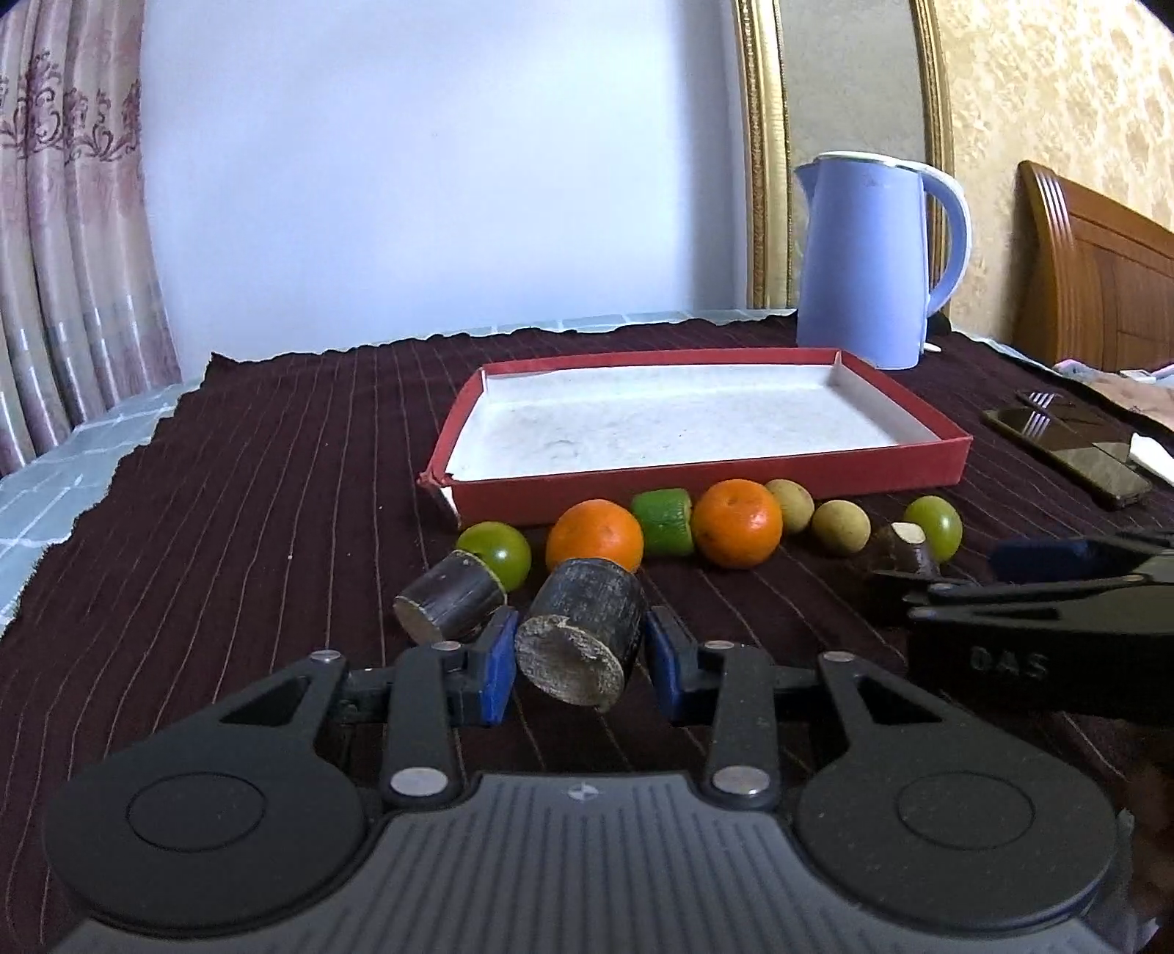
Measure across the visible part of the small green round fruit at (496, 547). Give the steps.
True span: about 3.2 cm
Edge pixels: (472, 526), (528, 574)
Apparent span = sqrt((528 - 472)^2 + (574 - 526)^2) = 74 px
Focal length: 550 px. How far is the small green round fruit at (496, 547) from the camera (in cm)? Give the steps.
Distance from the camera = focal length * true span / apparent span = 550 * 3.2 / 74 = 23.8 cm
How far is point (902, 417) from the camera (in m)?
0.353
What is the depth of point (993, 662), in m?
0.112
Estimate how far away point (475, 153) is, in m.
0.822
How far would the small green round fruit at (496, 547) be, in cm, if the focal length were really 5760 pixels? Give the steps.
Distance from the camera = focal length * true span / apparent span = 5760 * 3.2 / 74 = 249.1 cm
